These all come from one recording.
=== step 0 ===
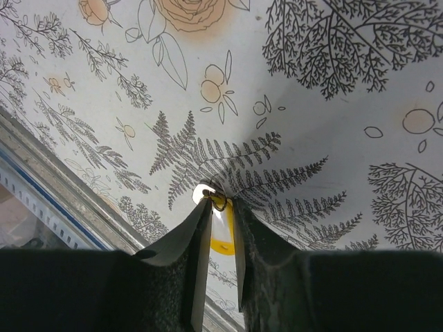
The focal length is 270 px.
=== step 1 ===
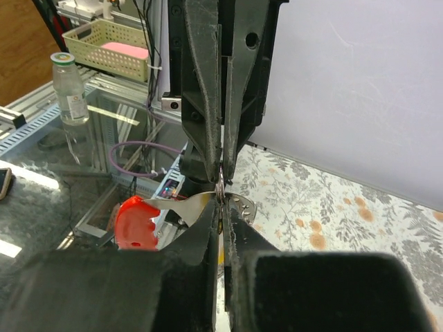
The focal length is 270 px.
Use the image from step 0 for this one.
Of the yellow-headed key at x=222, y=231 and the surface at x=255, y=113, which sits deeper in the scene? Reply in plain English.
The yellow-headed key at x=222, y=231 is the farther one.
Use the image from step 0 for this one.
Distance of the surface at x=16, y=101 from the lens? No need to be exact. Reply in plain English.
It's 21 centimeters away.
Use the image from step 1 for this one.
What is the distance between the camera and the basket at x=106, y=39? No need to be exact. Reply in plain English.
Roughly 105 centimeters from the viewpoint.
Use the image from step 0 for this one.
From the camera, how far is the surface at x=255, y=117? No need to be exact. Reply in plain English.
Around 12 centimeters.
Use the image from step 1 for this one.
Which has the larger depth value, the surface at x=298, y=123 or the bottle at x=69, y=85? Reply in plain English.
the surface at x=298, y=123
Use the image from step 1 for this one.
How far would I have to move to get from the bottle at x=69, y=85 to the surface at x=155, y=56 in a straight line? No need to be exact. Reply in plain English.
Around 24 centimeters, point to point.
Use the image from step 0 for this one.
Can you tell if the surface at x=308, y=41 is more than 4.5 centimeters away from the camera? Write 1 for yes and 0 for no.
1
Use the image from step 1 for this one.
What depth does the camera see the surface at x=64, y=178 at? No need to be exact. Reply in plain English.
I'd say 57 centimeters.
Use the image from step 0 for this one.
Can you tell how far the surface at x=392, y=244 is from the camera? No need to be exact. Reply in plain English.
Its depth is about 12 centimeters.
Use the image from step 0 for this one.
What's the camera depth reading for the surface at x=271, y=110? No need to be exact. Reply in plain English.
Roughly 11 centimeters from the viewpoint.
